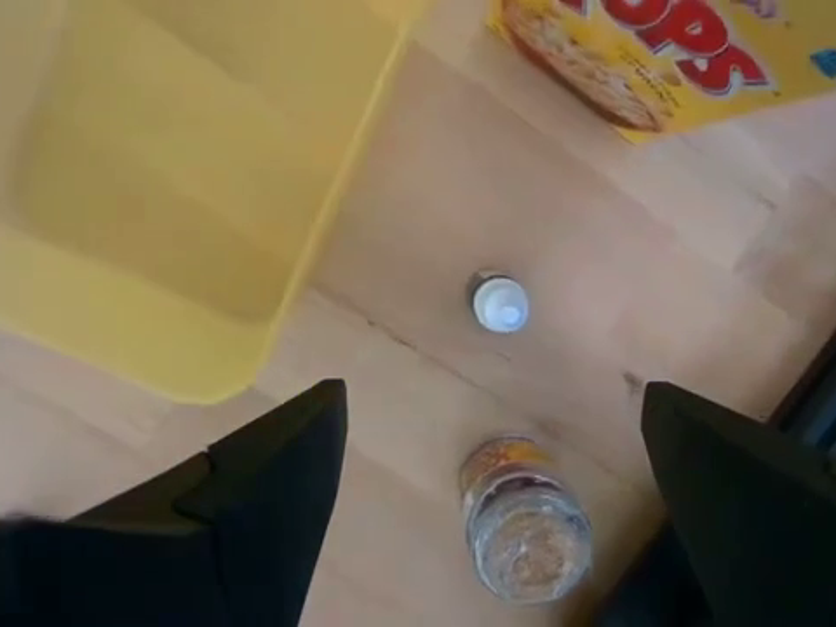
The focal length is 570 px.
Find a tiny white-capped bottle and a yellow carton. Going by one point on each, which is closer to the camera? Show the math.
Tiny white-capped bottle: pixel (498, 309), depth ~ 17.7 cm
Yellow carton: pixel (713, 54), depth ~ 13.2 cm
Depths: 13.2 < 17.7
Answer: yellow carton
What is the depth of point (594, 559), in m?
0.240
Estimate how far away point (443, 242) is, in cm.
21.5
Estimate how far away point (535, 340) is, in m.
0.223
